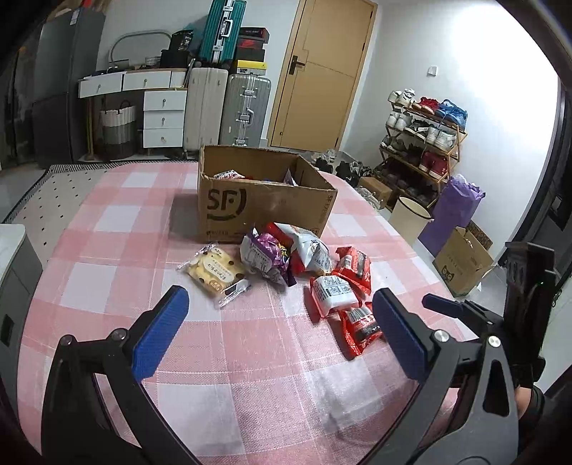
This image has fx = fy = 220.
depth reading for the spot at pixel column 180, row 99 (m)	1.56
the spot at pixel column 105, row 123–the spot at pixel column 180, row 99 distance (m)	0.80
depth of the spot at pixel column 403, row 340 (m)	0.07
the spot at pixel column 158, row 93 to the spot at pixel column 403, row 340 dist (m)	2.14
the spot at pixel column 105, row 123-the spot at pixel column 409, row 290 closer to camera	spot at pixel column 409, row 290
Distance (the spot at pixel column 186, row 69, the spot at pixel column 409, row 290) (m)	2.14
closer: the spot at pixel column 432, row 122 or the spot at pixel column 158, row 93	spot at pixel column 158, row 93
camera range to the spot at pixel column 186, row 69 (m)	1.44
